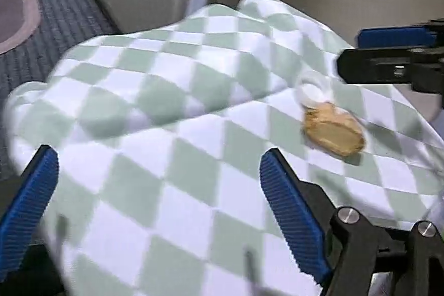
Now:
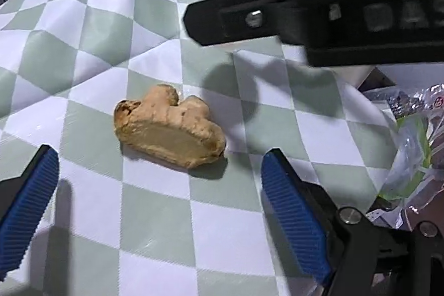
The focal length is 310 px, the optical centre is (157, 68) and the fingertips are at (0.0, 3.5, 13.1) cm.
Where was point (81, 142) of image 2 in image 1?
[280, 135]
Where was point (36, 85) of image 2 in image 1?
[248, 90]
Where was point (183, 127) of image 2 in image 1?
[350, 128]
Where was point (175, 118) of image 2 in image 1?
[345, 122]
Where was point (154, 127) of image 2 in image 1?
[332, 126]
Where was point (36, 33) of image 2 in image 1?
[243, 53]
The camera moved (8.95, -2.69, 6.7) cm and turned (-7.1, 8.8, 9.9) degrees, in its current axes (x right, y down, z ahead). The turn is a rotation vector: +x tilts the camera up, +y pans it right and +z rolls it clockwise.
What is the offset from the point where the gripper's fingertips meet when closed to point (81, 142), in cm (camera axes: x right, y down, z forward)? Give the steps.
Same point in image 1: (280, 135)
Lens distortion: too large to triangulate
Depth ≈ 13.5 cm
Right of the camera ≈ -3.5 cm
Down from the camera ≈ 3.4 cm
Offset = (right, down, depth) - fingertips = (-3.5, 3.4, 13.5) - (0.0, 3.5, 13.1) = (-3.5, -0.1, 0.4) cm
If I closed now, would that point be between the fingertips? maybe
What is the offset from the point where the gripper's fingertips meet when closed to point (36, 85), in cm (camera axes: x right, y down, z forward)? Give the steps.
Same point in image 1: (248, 90)
Lens distortion: small
With the camera's turn undone = (248, 90) rotated by (7.1, -8.8, -9.9) degrees = (197, 40)
Disparity in x = 197 - 36 = 161 px
Pixels from centre = 197 - 157 = 40 px
Depth = (focal length · move right - pixels from centre · move ahead) / disparity = (310 · 8.95 - 40 · 6.7) / 161 = (2774.5 - 268) / 161 = 2506.5 / 161 = 15.6 cm
Right of the camera ≈ -6.4 cm
Down from the camera ≈ 0.9 cm
Offset = (right, down, depth) - fingertips = (-6.4, 0.9, 15.6) - (0.0, 3.5, 13.1) = (-6.4, -2.6, 2.5) cm
If I closed now, would that point be between the fingertips? no
